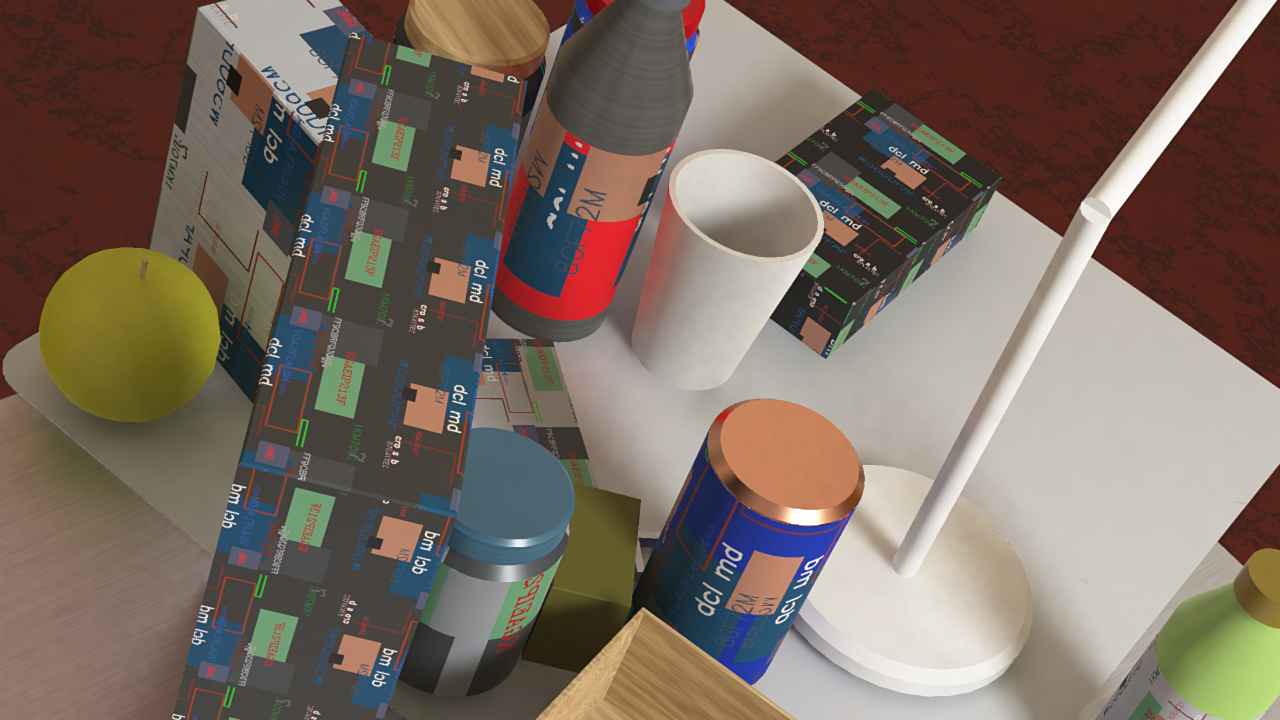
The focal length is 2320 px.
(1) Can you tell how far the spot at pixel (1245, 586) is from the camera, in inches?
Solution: Approx. 35.8 in.
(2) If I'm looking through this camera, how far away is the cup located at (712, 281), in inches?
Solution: Approx. 41.1 in.
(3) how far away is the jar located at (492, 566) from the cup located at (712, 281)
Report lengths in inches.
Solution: Approx. 8.6 in.
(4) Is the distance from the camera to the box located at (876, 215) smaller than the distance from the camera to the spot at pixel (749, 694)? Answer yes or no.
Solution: No.
